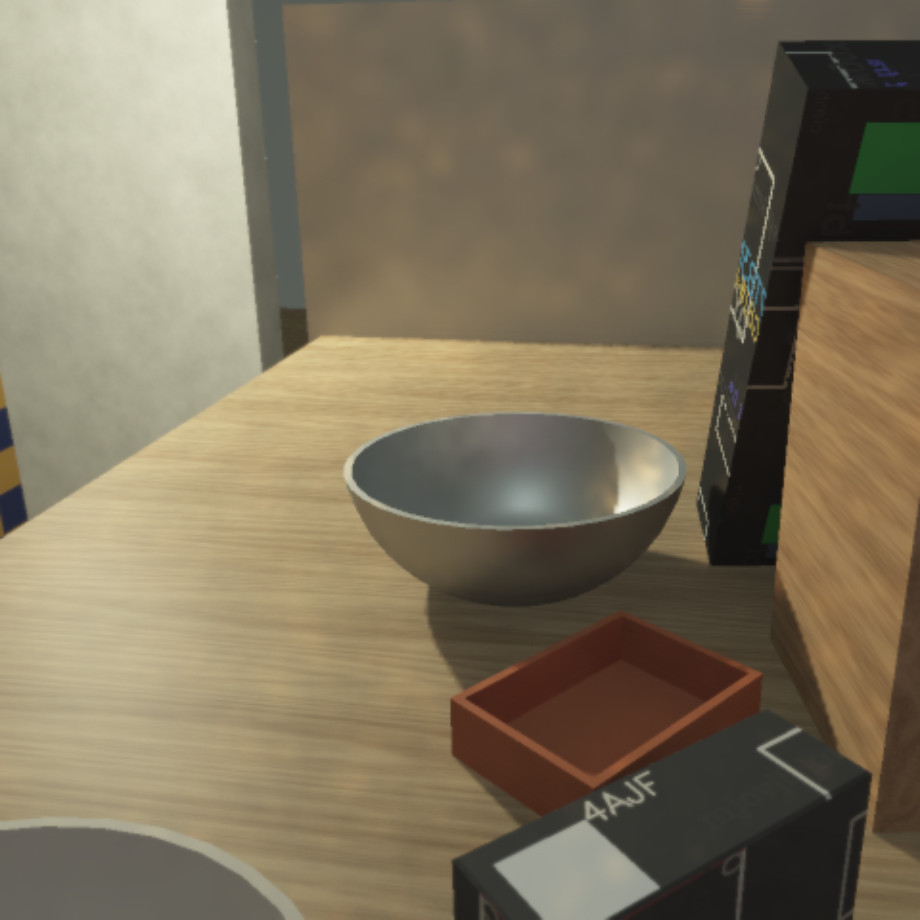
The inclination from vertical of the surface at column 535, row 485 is 39°.
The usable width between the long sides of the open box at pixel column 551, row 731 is 5.1 centimeters.
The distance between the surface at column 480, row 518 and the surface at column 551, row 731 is 15.6 centimeters.
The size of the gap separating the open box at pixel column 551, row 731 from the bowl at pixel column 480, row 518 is 2.0 centimeters.
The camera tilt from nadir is 70°.
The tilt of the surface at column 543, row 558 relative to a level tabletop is 69°.
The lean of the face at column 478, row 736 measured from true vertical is 0°.
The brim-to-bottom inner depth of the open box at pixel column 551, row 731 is 1.7 centimeters.
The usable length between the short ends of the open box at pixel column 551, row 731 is 7.1 centimeters.
